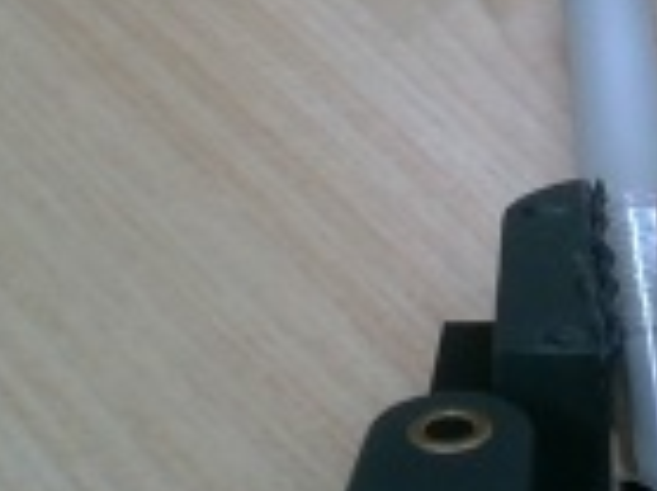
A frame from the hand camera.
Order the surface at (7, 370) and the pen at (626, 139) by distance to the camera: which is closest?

the pen at (626, 139)

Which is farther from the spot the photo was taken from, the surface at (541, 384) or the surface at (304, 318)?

the surface at (304, 318)

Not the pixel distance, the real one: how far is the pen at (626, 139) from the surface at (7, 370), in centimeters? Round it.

8 cm

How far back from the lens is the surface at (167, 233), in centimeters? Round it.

14 cm

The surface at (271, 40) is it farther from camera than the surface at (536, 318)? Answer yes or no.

yes

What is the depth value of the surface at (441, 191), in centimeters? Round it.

13 cm

